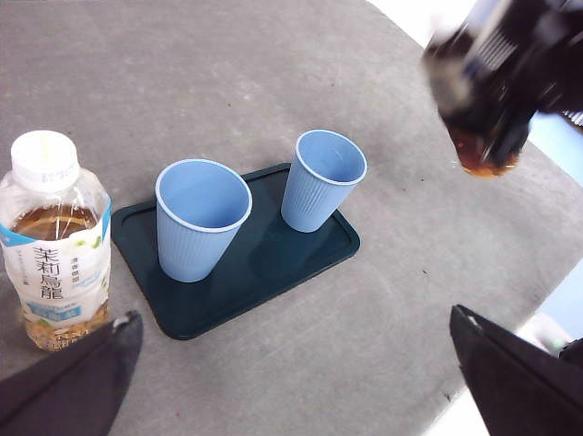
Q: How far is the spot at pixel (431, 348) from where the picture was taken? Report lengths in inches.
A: 19.1 inches
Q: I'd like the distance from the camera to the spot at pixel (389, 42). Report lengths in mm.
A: 973 millimetres
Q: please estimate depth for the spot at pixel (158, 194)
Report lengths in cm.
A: 34.9 centimetres
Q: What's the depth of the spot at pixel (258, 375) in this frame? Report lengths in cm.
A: 40.0 centimetres
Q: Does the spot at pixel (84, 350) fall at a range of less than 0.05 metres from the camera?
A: no
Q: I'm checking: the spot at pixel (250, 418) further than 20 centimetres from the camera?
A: yes
